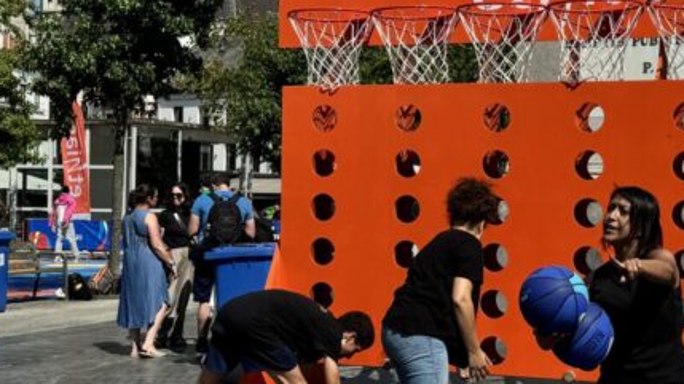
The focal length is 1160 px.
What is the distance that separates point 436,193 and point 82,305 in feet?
41.9

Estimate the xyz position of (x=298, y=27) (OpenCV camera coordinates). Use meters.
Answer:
(-0.27, -1.06, 7.55)

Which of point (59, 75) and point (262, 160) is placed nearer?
point (59, 75)

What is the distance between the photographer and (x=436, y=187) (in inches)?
276

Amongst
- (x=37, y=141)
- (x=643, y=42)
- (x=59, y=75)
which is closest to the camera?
(x=643, y=42)

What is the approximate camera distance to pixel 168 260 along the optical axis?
41.7 feet

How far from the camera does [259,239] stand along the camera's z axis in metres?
14.4

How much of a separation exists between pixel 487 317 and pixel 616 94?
60.9 inches

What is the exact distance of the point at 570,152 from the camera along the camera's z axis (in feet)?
21.8

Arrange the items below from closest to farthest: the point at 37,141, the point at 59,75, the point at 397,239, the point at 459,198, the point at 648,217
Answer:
the point at 648,217 → the point at 459,198 → the point at 397,239 → the point at 59,75 → the point at 37,141

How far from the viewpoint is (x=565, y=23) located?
269 inches

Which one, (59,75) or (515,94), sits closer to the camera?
(515,94)

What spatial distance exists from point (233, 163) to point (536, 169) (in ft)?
184

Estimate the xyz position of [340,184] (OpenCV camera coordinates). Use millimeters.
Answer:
(-6, -50, 7279)

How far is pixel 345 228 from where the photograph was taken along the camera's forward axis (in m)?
7.30

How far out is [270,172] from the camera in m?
64.5

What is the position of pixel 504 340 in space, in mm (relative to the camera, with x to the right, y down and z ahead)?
(974, 886, 6910)

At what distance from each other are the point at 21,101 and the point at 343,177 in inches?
1689

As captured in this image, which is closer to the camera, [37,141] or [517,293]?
[517,293]

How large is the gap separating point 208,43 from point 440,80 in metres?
15.5

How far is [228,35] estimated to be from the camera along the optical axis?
2080 inches

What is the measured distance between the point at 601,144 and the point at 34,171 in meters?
50.6

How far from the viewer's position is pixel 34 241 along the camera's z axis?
34.5 metres
